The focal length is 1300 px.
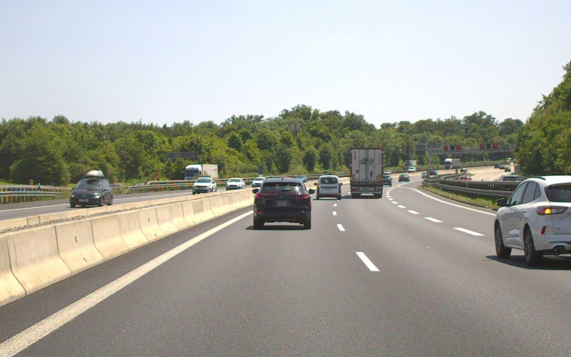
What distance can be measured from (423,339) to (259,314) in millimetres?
2613

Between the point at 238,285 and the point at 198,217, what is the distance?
23.6 meters

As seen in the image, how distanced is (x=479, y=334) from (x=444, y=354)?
162cm

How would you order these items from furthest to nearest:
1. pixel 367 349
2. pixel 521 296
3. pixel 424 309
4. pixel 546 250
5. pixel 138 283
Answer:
pixel 546 250
pixel 138 283
pixel 521 296
pixel 424 309
pixel 367 349

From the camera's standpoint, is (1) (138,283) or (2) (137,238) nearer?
(1) (138,283)

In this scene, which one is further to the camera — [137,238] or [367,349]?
[137,238]

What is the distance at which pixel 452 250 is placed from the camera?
27.9m

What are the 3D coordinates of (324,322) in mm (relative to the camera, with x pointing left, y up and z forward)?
(-415, -1511, 13720)

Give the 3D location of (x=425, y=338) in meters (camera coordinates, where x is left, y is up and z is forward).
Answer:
(-1.37, -1.54, 12.60)

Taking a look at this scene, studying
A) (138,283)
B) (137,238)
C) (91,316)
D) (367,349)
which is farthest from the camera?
(137,238)

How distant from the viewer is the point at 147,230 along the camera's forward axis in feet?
97.4

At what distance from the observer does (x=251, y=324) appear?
13.6 m

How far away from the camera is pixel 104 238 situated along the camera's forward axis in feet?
78.1

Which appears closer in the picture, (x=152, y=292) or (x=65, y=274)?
(x=152, y=292)

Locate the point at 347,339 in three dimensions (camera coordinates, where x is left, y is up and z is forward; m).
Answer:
(-0.60, -1.53, 12.40)

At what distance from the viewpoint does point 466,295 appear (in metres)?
17.3

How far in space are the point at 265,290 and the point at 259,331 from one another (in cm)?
442

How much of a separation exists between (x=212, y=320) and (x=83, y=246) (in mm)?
7742

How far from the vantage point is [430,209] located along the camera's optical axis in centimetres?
6212

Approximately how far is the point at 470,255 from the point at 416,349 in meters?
14.9

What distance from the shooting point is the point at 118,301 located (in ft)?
52.5

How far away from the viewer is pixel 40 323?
1357 cm

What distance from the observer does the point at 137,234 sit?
27.9 meters
